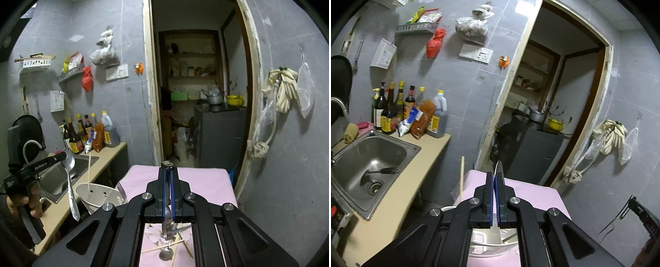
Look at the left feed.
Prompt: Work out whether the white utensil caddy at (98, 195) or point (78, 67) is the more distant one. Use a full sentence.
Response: Between the white utensil caddy at (98, 195) and point (78, 67), the more distant from the lens is point (78, 67).

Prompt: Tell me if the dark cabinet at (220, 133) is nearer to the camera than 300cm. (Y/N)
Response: Y

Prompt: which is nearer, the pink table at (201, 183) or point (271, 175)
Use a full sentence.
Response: Depth-wise, of the pink table at (201, 183) and point (271, 175), the nearer is the pink table at (201, 183).

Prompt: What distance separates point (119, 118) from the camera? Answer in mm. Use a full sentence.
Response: From where the picture was taken, point (119, 118) is about 849mm away.

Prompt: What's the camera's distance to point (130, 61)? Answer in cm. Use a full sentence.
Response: The distance from the camera to point (130, 61) is 68.5cm.

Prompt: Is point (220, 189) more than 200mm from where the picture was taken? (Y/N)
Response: Y

